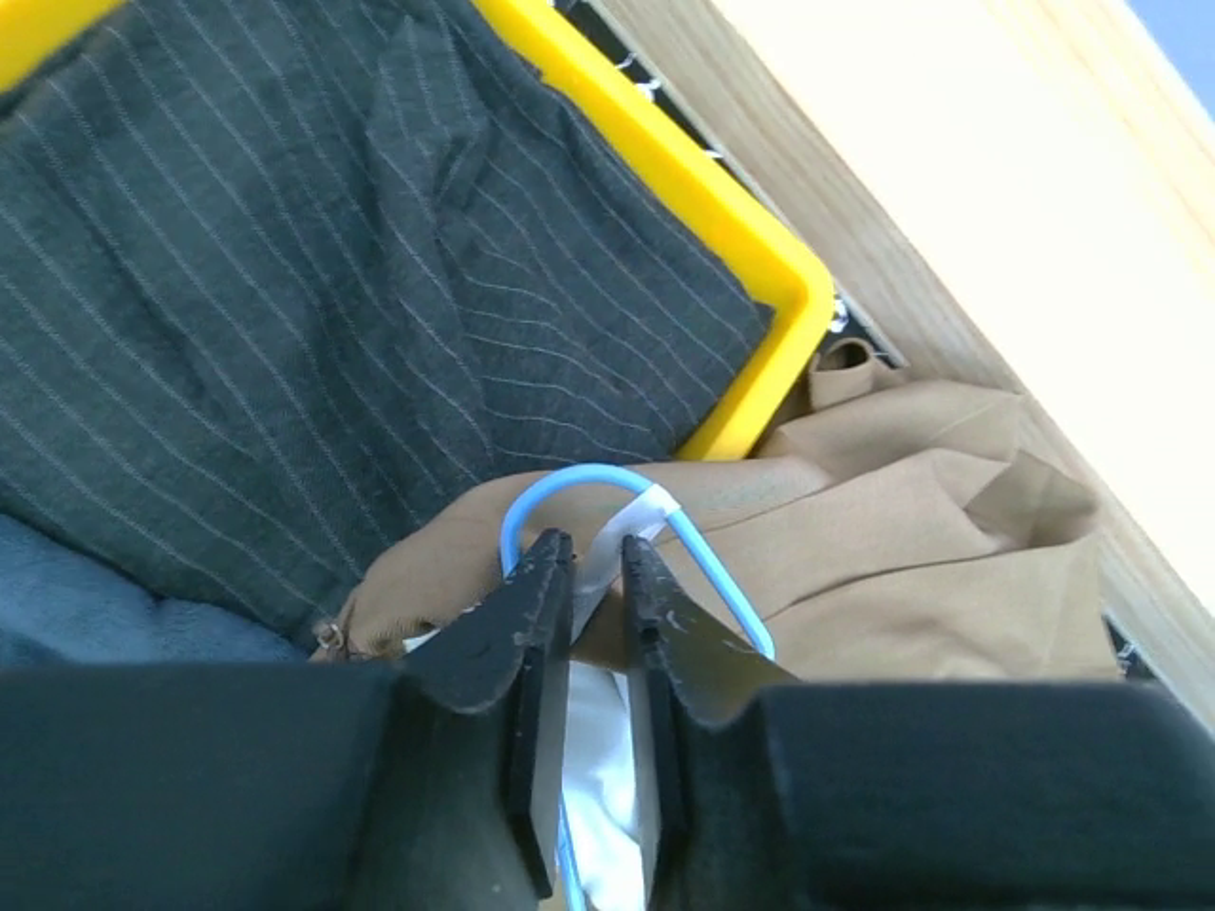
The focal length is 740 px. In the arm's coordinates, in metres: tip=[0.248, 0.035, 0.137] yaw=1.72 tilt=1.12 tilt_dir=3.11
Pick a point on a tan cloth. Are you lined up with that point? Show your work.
Tan cloth: pixel (897, 539)
Spot straight below the gripper: (597, 559)
Offset right in the picture ≈ 0.136 m
Offset up in the picture ≈ 0.018 m
Picture right, in the arm's axes = (cos(yaw), sin(yaw)) = (cos(1.72), sin(1.72)) = (-0.149, 0.989)
Picture up, in the arm's axes = (-sin(yaw), cos(yaw)) = (-0.989, -0.149)
Move = offset right × picture right + offset up × picture up = 0.136 × (-0.149, 0.989) + 0.018 × (-0.989, -0.149) = (-0.038, 0.132) m
Target = tip + move = (0.248, 0.035) + (-0.038, 0.132) = (0.210, 0.167) m
Distance to move = √((-0.038)² + 0.132²) = 0.137 m
Lined up (within 0.02 m)? 0.137 ≥ 0.02, so no
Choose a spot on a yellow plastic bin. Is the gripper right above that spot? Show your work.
Yellow plastic bin: pixel (779, 270)
Spot straight below the gripper: (597, 559)
Offset right in the picture ≈ 0.093 m
Offset up in the picture ≈ 0.113 m
Picture right, in the arm's axes = (cos(yaw), sin(yaw)) = (cos(1.72), sin(1.72)) = (-0.149, 0.989)
Picture up, in the arm's axes = (-sin(yaw), cos(yaw)) = (-0.989, -0.149)
Move = offset right × picture right + offset up × picture up = 0.093 × (-0.149, 0.989) + 0.113 × (-0.989, -0.149) = (-0.126, 0.075) m
Target = tip + move = (0.248, 0.035) + (-0.126, 0.075) = (0.122, 0.110) m
Distance to move = √((-0.126)² + 0.075²) = 0.147 m
Lined up (within 0.02 m)? 0.147 ≥ 0.02, so no
